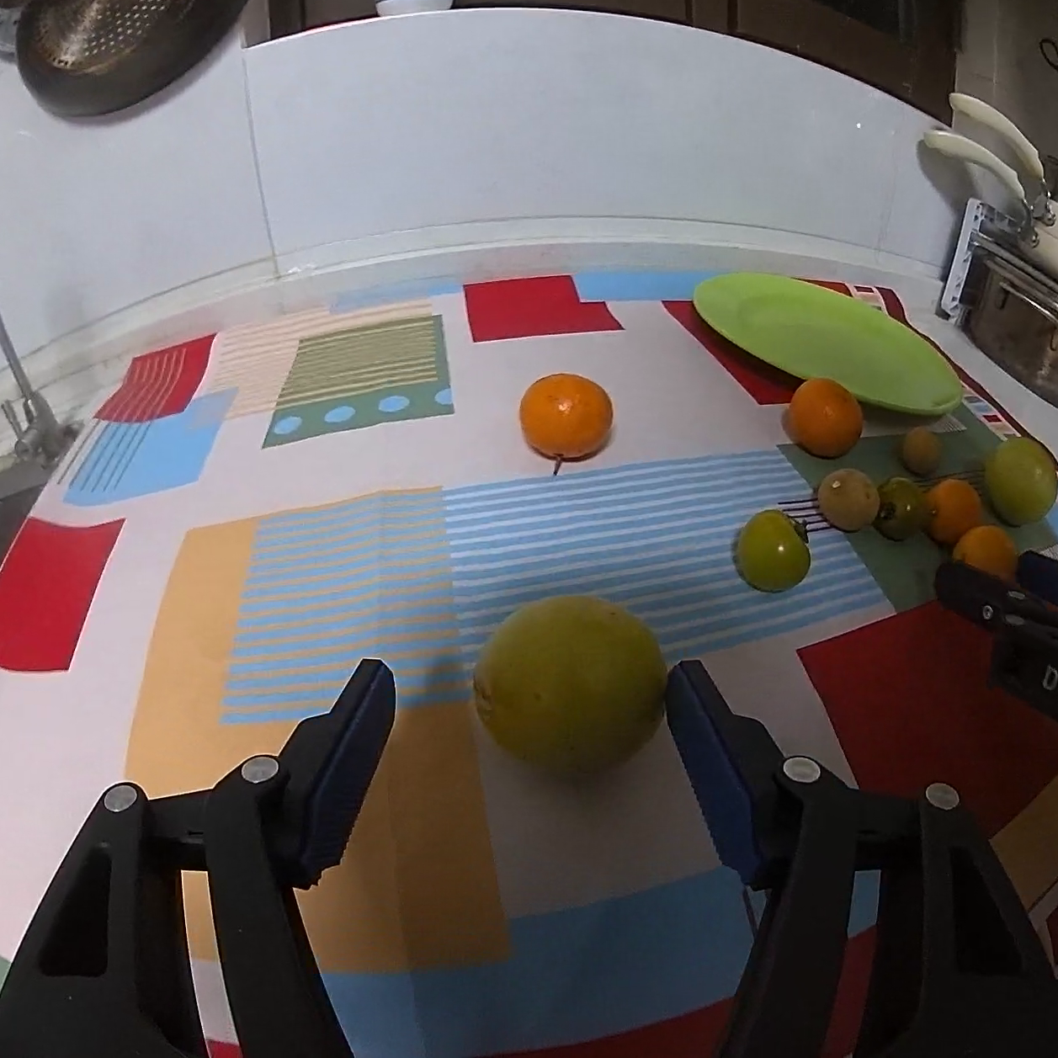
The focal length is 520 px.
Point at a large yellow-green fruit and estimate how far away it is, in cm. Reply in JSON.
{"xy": [570, 678], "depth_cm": 10.6}
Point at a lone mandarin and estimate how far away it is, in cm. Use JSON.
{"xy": [566, 413], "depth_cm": 21.0}
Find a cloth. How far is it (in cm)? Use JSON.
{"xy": [332, 569], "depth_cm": 19.1}
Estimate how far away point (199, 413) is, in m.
0.280
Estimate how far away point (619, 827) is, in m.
0.125
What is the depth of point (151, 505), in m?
0.220
